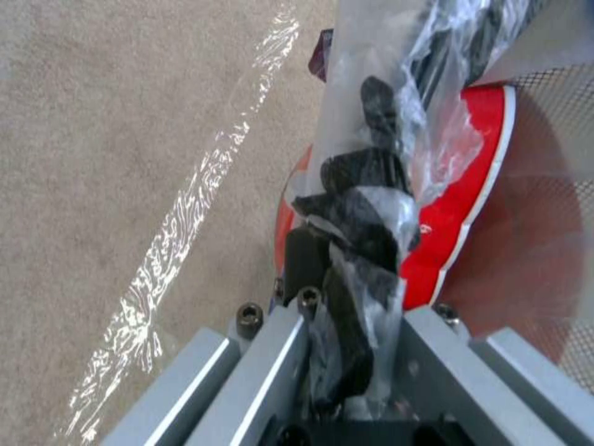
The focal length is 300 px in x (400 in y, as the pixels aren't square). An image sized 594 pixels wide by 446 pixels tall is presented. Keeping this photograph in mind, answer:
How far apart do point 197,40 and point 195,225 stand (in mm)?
198

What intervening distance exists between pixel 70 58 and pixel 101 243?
18.2 cm

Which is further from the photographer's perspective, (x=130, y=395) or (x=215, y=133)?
(x=215, y=133)

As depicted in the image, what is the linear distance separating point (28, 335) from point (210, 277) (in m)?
0.207

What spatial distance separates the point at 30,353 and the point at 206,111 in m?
0.299

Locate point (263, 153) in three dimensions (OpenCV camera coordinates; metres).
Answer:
(-0.045, -0.071, 0.430)

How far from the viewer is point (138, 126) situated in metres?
0.384

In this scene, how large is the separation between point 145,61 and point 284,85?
191 mm

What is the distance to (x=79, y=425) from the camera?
1.124 ft

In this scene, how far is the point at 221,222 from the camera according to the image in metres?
0.401

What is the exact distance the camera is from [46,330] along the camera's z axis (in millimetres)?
345

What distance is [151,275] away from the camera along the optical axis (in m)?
0.369

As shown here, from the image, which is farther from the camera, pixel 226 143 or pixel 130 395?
pixel 226 143

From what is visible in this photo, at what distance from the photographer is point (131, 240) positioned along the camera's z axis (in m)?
0.367

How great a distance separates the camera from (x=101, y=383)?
349mm

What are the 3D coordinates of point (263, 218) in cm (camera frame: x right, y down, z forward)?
(-4.4, -0.2, 41.9)

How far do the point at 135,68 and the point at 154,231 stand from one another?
0.164m

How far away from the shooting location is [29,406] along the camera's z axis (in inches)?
13.27

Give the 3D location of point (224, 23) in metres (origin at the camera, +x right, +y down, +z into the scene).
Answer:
(-0.103, -0.215, 0.437)

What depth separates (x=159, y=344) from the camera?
1.204 ft
